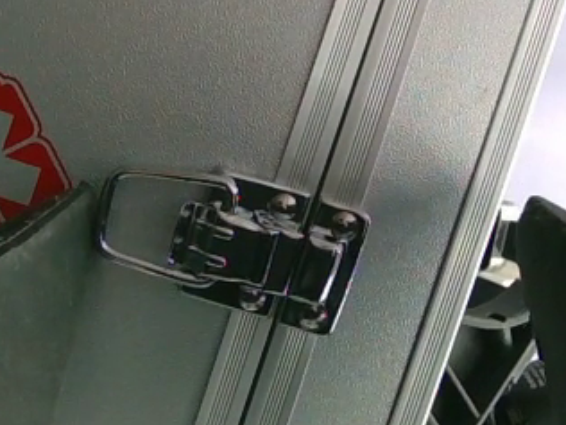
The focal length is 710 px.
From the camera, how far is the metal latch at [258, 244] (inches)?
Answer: Approximately 5.6 in.
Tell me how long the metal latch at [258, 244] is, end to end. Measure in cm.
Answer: Somewhere around 5.4 cm.
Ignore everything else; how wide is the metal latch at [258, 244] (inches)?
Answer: 1.0 in, roughly.
